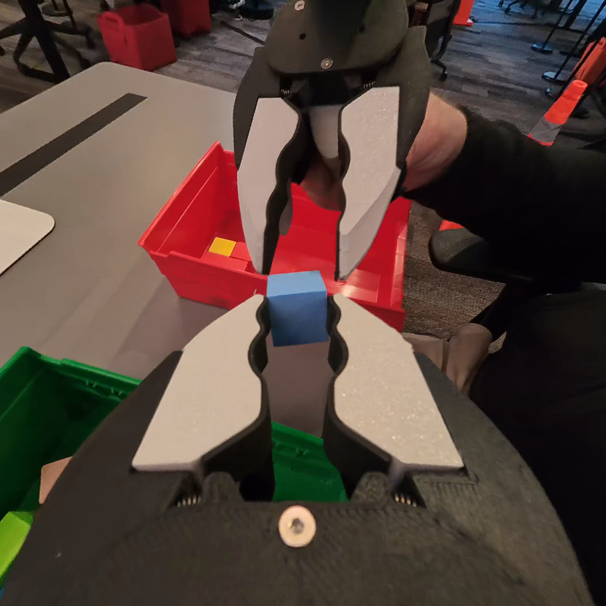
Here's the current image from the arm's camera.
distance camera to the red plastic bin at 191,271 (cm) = 32.2
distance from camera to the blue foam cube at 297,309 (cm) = 12.6
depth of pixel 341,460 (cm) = 7.1
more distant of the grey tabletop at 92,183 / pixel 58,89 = pixel 58,89
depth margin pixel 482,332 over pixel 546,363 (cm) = 14.0
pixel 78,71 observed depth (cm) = 222.9
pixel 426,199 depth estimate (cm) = 28.8
